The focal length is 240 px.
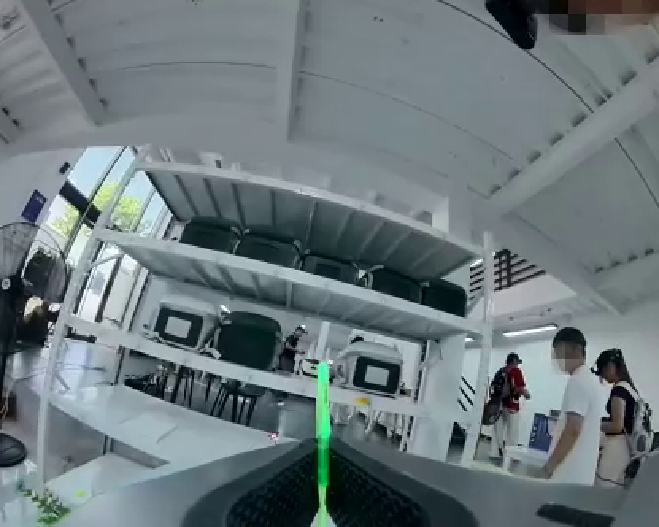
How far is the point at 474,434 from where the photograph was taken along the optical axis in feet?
2.767

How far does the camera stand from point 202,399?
258.0cm

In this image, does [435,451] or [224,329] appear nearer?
[224,329]

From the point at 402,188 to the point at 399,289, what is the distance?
3.908ft

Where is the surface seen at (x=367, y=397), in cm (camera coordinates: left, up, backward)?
(-15.5, -51.6, -83.0)

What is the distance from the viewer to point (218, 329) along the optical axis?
1002 millimetres

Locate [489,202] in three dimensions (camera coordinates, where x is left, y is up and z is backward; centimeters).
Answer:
(-152.6, 64.3, -213.1)

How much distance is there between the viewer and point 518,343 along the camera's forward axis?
4.135 metres

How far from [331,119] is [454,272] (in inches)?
59.00

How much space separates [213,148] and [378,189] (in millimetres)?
1420

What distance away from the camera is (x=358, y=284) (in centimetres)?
117.1

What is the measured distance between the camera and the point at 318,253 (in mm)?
1192

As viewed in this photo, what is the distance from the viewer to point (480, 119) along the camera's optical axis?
1.569m

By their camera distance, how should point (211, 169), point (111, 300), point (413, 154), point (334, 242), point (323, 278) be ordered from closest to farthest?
point (323, 278) < point (211, 169) < point (334, 242) < point (413, 154) < point (111, 300)

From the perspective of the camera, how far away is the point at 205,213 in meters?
1.480

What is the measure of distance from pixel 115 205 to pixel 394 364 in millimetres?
1613

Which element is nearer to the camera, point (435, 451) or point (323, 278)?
point (323, 278)

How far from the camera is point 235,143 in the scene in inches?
75.29

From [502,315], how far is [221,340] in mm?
4884

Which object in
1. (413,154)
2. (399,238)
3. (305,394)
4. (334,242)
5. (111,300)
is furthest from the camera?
(111,300)

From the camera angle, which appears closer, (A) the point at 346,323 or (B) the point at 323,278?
(B) the point at 323,278

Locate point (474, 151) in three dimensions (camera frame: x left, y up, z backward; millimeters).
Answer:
(-1164, 957, -1808)

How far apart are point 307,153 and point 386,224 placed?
1.098 meters
